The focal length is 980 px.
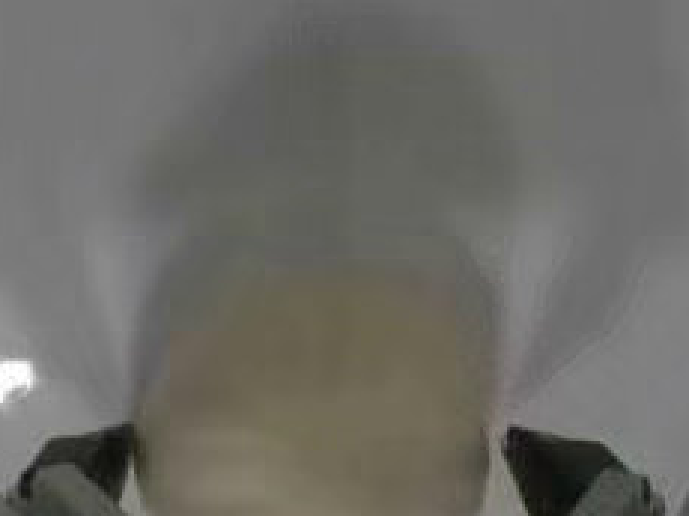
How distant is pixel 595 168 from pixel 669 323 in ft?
0.148

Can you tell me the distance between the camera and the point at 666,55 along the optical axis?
24.7cm

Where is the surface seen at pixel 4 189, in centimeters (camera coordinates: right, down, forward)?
(-8.0, -1.6, 22.4)

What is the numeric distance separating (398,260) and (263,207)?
40 mm

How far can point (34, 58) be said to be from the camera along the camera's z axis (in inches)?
8.75

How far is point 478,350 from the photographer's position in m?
0.259

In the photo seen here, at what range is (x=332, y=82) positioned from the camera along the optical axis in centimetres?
23.5

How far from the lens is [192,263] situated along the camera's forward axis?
0.239 meters

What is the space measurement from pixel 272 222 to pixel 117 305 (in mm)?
43

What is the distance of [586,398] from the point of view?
0.837ft

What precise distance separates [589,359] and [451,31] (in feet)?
0.294

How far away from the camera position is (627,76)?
0.810ft

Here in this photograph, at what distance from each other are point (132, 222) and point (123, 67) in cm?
3.7

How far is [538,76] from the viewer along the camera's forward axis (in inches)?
9.58

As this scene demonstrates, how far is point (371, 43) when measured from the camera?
23.6cm

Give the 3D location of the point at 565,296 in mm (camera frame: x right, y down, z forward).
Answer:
(55, 9, 251)

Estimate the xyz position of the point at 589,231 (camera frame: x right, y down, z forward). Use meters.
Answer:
(0.061, -0.007, 0.250)
